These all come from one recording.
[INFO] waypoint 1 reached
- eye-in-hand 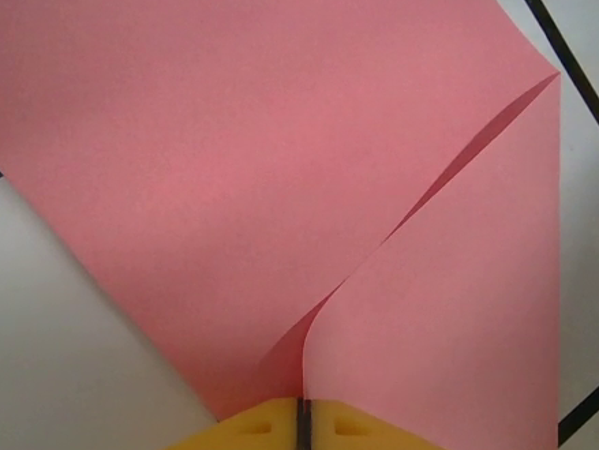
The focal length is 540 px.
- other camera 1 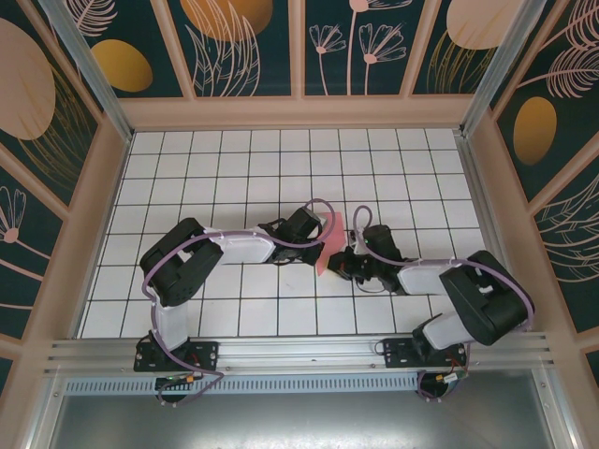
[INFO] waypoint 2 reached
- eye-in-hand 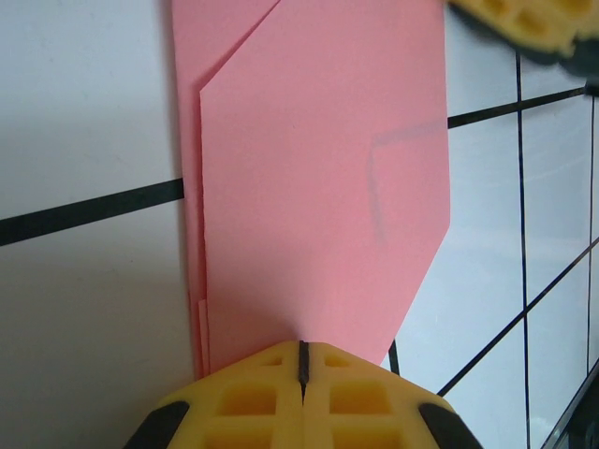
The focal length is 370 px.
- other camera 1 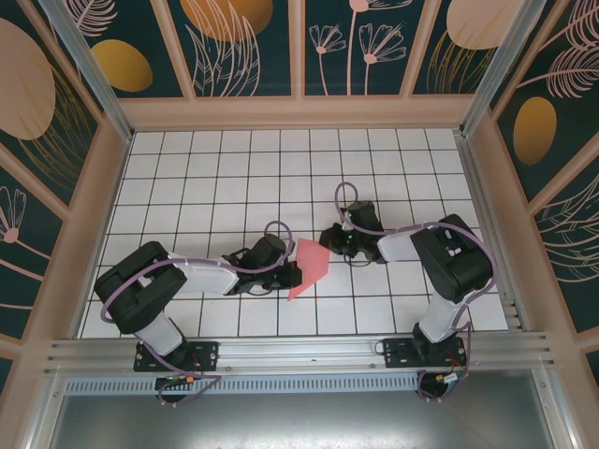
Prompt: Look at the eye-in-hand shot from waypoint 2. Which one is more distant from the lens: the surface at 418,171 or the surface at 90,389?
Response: Farther: the surface at 418,171

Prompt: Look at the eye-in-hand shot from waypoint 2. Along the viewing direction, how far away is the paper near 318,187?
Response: Around 9.5 centimetres.

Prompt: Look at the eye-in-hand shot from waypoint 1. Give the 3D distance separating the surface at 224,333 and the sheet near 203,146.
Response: approx 3.3 centimetres

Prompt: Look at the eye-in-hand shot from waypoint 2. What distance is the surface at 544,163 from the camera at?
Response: It's about 18.2 centimetres away.

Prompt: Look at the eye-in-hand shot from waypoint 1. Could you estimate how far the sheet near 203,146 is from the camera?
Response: The sheet near 203,146 sits about 9.6 centimetres away.

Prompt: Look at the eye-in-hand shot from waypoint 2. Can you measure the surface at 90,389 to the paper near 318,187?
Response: The distance is about 6.5 centimetres.

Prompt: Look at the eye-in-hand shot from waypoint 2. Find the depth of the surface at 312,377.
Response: Looks like 7.3 centimetres.

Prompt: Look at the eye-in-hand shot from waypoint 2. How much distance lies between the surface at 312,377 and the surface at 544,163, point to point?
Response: Just about 17.4 centimetres.

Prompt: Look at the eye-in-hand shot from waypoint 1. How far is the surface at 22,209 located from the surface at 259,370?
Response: My estimate is 4.8 centimetres.

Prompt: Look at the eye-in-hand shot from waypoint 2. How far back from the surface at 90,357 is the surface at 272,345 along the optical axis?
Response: The gap is 2.4 centimetres.

